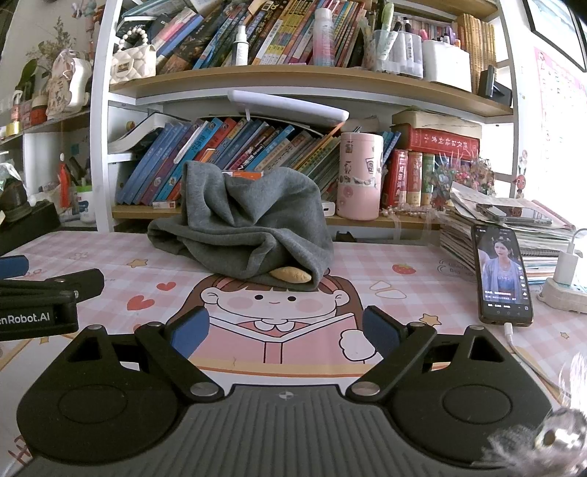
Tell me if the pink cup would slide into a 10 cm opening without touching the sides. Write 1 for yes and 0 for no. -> 1
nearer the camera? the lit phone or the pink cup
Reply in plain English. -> The nearer one is the lit phone.
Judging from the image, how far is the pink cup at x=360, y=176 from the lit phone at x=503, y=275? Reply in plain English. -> Looks like 30 cm.
